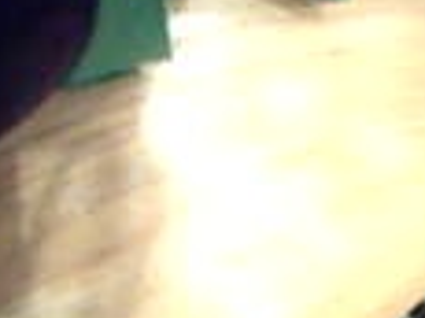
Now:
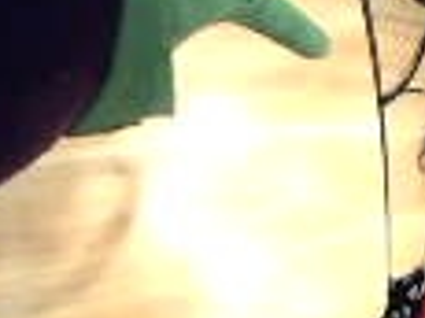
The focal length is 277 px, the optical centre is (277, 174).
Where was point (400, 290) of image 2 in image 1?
hidden
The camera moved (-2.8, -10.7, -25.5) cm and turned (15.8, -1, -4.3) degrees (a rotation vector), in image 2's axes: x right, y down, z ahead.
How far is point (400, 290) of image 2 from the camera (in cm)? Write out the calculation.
Same point in image 1: hidden, so can't triangulate
Depth by eye: about 142.4 cm
